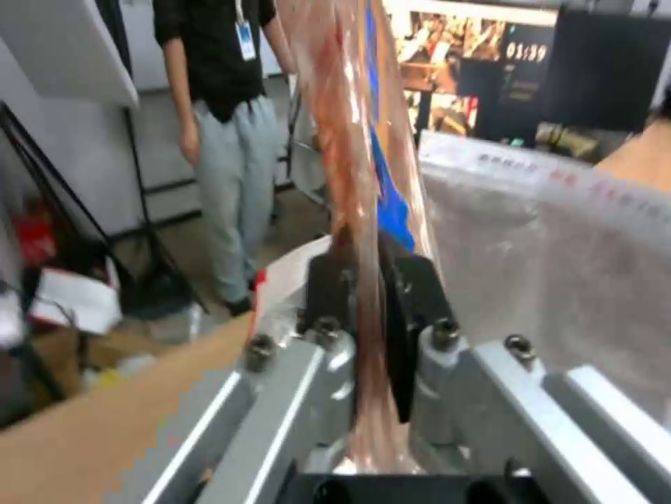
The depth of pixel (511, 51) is 120.4 cm.
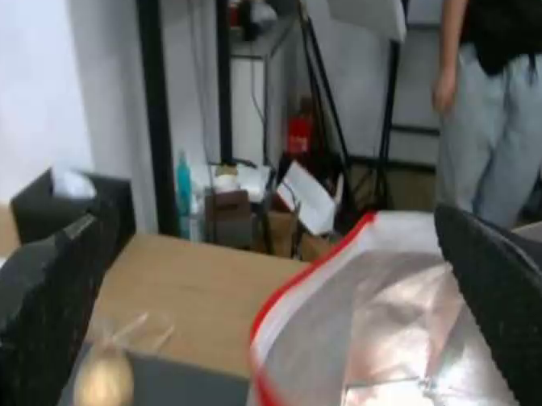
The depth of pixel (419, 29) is 244.9 cm.
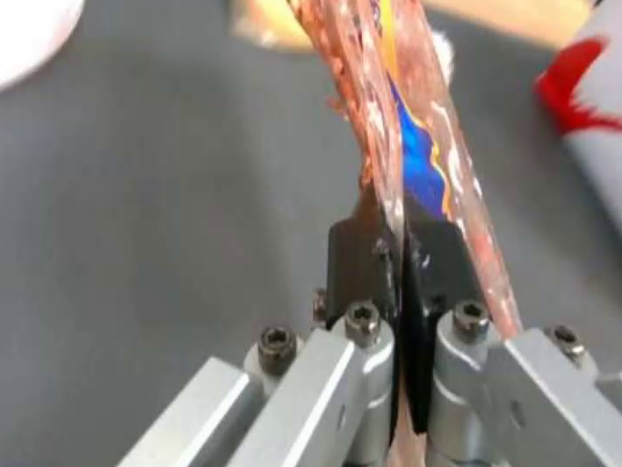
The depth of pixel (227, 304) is 22.7 cm.
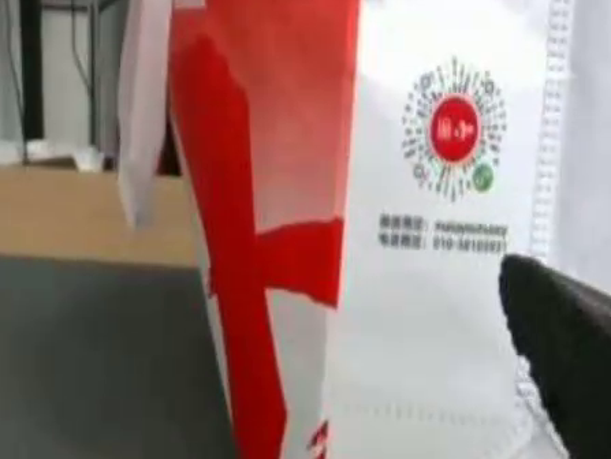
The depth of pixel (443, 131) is 30.1 cm.
